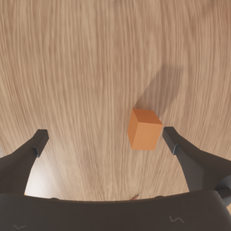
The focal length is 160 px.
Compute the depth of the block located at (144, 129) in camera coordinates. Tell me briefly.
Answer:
That's 161 millimeters.
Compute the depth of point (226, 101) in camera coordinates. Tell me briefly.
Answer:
That's 196 millimeters.
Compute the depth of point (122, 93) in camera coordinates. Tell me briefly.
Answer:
That's 180 millimeters.
